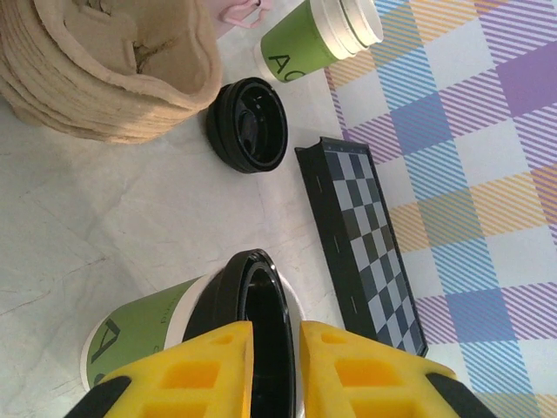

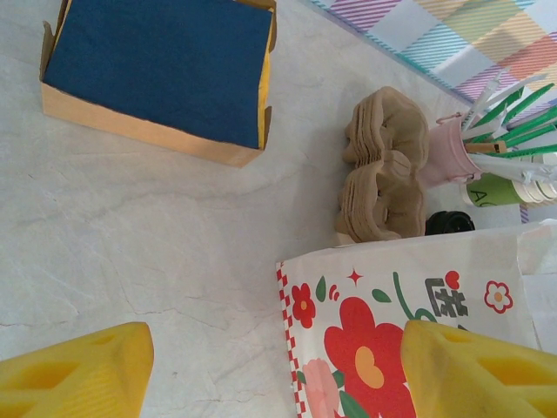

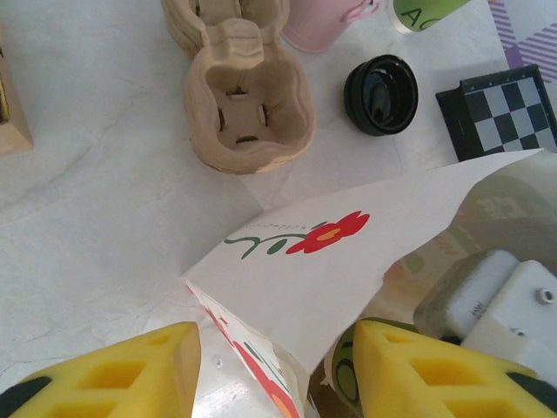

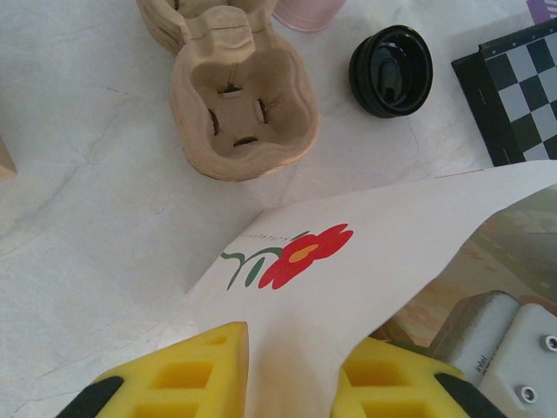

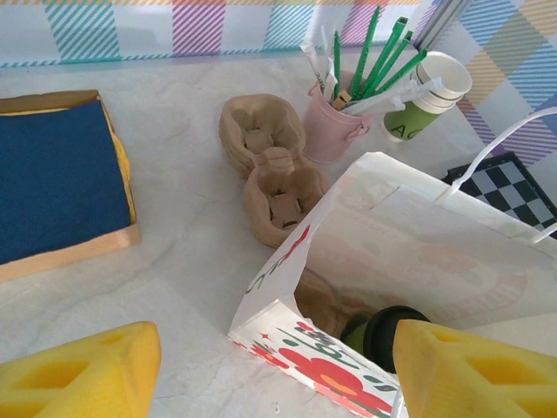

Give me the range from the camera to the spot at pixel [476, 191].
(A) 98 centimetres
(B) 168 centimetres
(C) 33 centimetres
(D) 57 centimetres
(D)
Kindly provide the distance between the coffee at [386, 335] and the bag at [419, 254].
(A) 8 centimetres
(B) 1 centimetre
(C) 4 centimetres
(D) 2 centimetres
(A)
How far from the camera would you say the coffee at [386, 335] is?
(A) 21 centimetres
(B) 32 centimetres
(B)
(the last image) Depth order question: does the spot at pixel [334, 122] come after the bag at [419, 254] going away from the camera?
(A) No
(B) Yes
(B)
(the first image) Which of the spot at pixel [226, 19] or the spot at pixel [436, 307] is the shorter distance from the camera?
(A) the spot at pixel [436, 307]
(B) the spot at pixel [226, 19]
(B)
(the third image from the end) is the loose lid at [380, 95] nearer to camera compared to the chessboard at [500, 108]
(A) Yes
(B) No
(A)
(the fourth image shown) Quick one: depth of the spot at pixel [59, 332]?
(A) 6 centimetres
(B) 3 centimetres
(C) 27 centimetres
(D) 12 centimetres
(C)
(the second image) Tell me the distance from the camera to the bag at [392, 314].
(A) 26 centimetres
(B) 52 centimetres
(A)
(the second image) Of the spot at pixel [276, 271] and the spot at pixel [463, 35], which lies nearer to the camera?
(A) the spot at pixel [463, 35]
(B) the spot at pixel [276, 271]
(B)
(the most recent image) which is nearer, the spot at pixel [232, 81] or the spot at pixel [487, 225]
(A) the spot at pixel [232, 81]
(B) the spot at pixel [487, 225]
(B)
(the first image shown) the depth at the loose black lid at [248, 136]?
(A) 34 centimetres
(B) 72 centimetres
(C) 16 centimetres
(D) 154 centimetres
(A)
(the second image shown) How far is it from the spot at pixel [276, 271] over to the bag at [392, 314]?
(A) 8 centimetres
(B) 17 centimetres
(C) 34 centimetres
(B)
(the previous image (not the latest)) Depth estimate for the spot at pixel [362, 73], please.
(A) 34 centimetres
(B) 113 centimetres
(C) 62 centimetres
(A)
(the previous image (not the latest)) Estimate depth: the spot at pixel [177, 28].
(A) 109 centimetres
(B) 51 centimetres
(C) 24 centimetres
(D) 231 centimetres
(C)
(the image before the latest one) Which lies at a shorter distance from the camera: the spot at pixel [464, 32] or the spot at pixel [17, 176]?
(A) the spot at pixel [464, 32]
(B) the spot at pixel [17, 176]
(B)
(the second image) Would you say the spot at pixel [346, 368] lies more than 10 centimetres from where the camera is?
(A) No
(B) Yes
(B)
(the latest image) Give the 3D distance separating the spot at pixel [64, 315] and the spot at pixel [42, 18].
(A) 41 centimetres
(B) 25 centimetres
(A)
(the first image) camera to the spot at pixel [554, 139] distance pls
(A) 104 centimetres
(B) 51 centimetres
(B)
